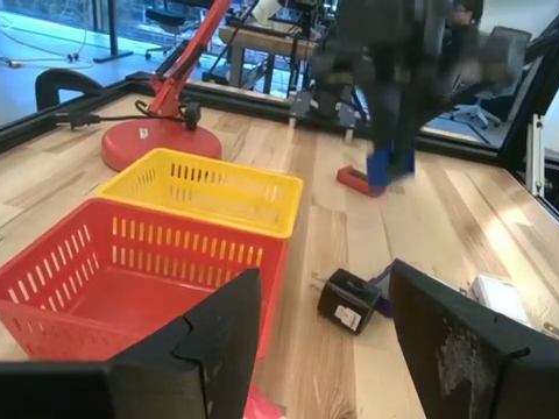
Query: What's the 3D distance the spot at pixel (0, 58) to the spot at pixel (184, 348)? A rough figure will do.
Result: It's about 201 inches.
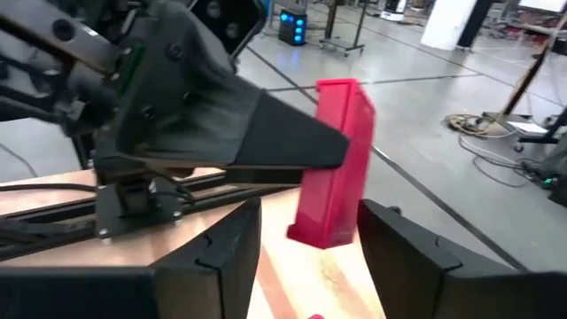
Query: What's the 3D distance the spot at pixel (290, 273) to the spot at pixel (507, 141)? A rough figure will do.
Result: It's about 133 inches.
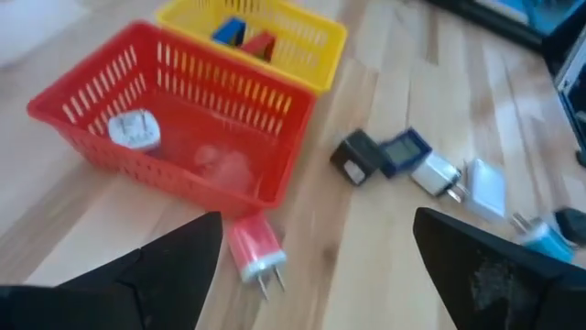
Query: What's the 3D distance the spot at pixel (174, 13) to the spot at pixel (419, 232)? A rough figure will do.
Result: It's about 10 inches.
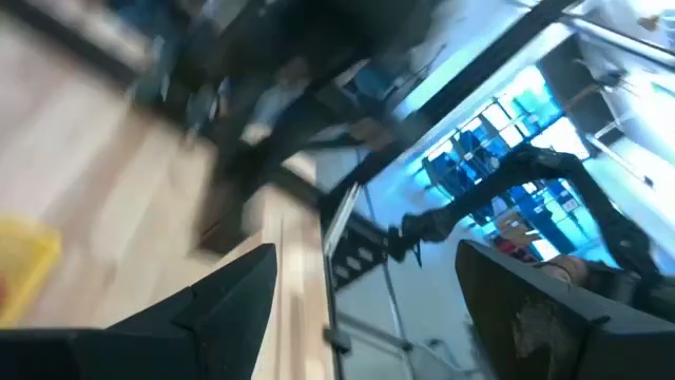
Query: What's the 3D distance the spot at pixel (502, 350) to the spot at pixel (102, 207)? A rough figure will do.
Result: It's about 18 inches.
